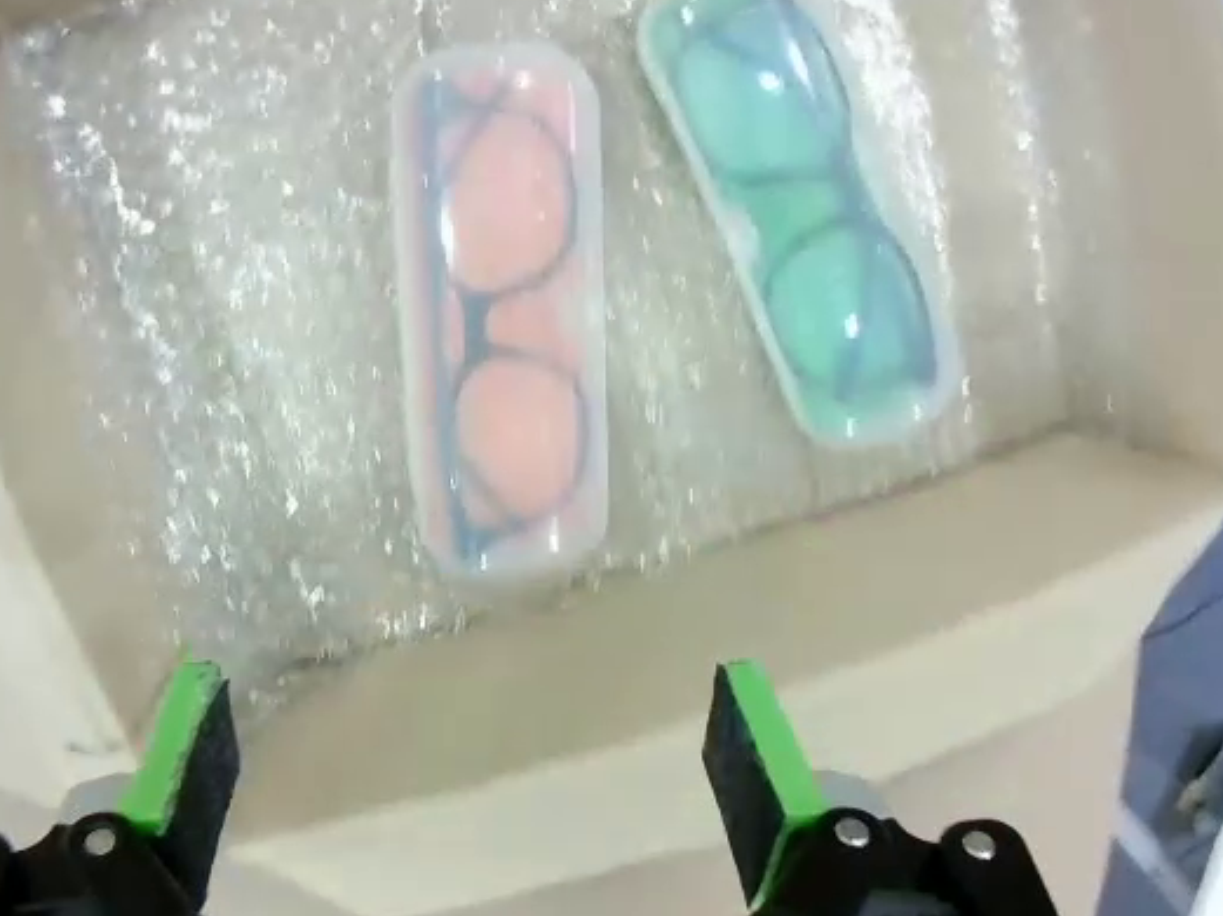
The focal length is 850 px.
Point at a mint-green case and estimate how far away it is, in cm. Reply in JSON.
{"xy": [801, 205], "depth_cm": 24.3}
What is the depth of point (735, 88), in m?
0.23
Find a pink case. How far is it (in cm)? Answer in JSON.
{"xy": [501, 313], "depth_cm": 27.0}
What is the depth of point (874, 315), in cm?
25.3
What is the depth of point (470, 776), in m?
0.23
